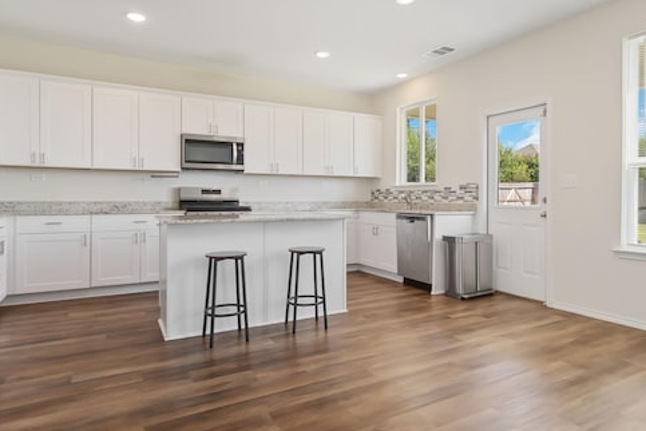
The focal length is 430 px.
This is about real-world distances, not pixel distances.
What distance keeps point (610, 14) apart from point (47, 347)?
17.3 ft

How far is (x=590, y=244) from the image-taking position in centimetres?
379

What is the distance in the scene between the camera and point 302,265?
12.8 ft

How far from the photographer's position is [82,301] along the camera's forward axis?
4.72m

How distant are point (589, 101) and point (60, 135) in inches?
214

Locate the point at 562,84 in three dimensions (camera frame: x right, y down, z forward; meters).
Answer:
(2.34, -1.27, 4.03)

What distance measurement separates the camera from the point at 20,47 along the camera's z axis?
4.98 metres

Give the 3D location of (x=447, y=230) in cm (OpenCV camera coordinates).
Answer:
(145, 18, 489)

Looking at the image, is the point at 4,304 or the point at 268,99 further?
the point at 268,99

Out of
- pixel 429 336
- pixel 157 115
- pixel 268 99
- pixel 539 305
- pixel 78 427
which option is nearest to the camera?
pixel 78 427

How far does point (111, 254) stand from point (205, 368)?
2.72 meters

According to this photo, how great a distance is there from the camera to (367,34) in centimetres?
448

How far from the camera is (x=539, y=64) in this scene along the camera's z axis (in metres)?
4.23

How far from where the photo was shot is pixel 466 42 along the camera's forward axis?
4.61 metres

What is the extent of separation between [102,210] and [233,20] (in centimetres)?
273

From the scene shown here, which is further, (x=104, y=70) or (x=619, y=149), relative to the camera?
(x=104, y=70)

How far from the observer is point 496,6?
3.73 metres

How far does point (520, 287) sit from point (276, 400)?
130 inches

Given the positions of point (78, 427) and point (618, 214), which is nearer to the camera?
point (78, 427)

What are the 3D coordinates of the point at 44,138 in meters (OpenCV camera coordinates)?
(-2.99, -0.83, 4.85)

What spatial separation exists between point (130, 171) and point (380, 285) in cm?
342

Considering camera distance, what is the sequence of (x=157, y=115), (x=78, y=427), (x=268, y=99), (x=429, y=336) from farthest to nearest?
1. (x=268, y=99)
2. (x=157, y=115)
3. (x=429, y=336)
4. (x=78, y=427)

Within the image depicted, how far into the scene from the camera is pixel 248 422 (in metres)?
2.11
